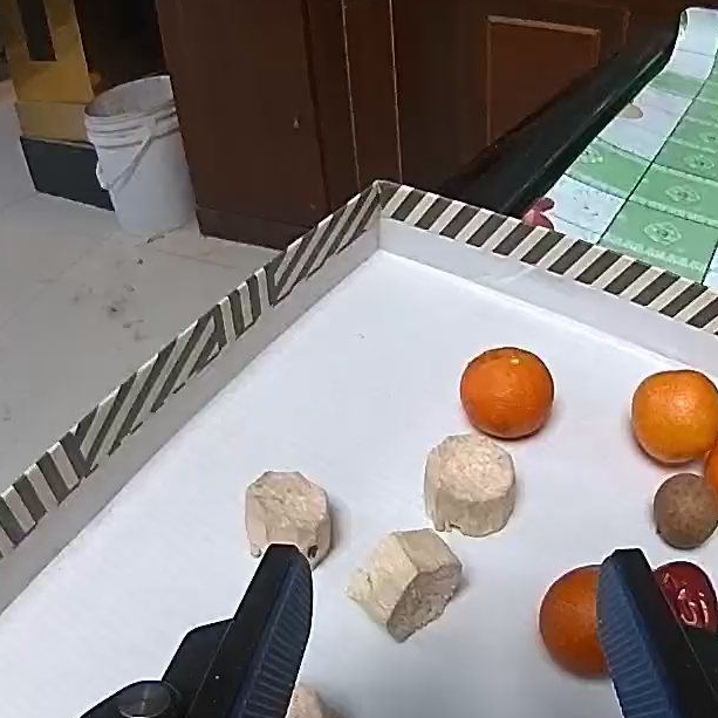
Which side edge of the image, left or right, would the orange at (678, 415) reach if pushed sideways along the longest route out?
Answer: left
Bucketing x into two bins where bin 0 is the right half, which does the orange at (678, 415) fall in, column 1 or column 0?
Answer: column 0
